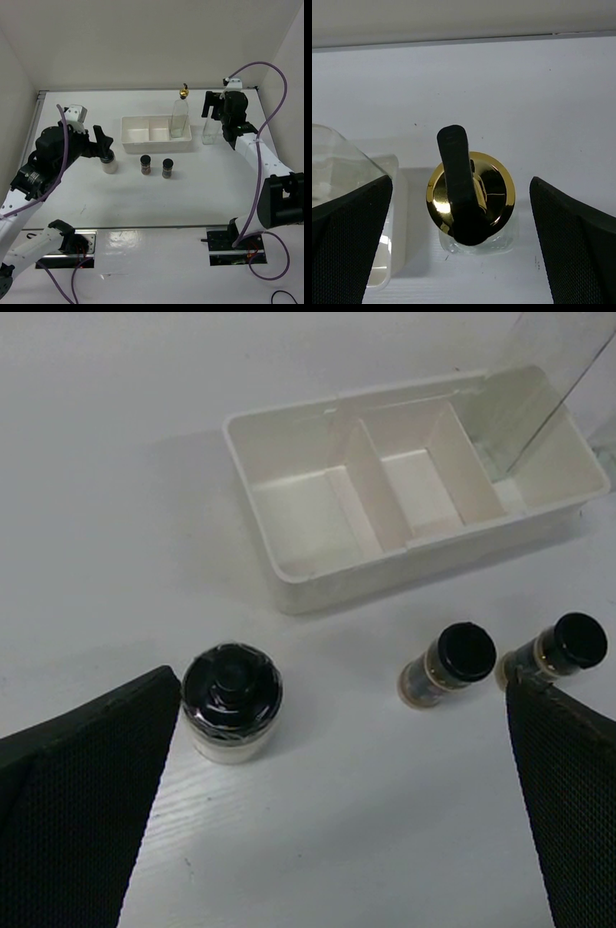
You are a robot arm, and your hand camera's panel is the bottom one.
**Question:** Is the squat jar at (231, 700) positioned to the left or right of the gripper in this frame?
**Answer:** left

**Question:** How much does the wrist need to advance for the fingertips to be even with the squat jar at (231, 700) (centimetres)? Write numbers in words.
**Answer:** eight centimetres

